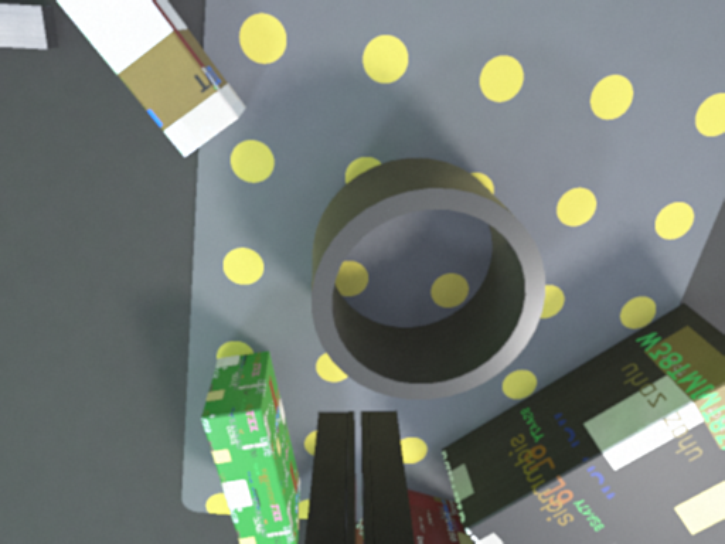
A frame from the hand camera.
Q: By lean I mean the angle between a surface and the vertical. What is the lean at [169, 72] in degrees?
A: 90
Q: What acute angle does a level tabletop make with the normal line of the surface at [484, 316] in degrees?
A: 0
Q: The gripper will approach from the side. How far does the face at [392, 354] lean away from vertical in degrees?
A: 0
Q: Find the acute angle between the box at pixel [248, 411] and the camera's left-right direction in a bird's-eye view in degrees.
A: 82
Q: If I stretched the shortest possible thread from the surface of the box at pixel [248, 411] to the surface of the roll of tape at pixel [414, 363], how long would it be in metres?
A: 0.038
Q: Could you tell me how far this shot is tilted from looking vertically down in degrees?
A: 24
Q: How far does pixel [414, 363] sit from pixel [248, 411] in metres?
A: 0.074
